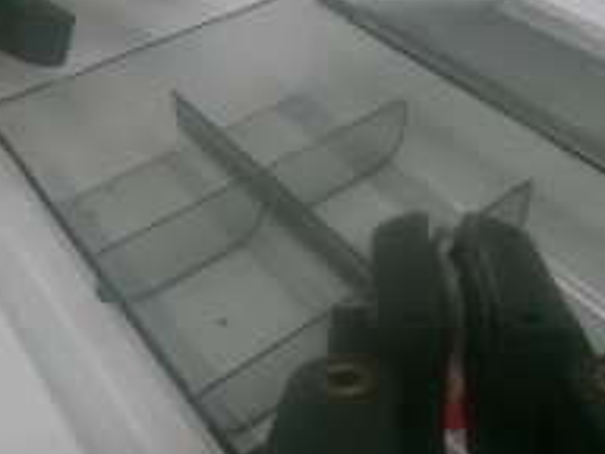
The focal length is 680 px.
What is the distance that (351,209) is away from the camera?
235mm

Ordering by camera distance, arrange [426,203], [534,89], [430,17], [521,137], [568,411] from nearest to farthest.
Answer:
[568,411] → [521,137] → [426,203] → [534,89] → [430,17]

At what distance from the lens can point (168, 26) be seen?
13.15 inches

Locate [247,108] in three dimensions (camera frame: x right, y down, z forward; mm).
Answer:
(-21, -47, 276)

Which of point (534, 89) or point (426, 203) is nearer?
point (426, 203)

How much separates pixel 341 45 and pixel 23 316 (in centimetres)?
14.3

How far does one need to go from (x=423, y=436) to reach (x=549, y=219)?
150 mm

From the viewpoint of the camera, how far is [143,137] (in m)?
0.258

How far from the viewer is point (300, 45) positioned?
0.894 feet

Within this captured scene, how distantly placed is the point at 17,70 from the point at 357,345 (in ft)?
0.922

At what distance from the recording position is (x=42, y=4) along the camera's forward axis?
0.245m

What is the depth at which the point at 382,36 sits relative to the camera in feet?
0.763

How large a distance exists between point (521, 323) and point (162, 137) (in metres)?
0.207

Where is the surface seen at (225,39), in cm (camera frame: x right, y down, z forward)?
(-2.7, -6.7, 25.1)

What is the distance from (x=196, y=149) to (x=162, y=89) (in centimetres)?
2.6

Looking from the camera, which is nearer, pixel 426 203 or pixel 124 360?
pixel 124 360

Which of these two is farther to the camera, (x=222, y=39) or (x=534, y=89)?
(x=534, y=89)

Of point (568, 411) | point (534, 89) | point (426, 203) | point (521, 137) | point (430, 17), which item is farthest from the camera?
point (430, 17)

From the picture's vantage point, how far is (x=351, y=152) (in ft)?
0.770

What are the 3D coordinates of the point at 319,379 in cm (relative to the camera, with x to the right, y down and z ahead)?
(0.2, 1.6, 7.2)

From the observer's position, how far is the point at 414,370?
0.078 metres

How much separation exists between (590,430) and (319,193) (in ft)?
0.591

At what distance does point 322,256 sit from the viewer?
0.690ft
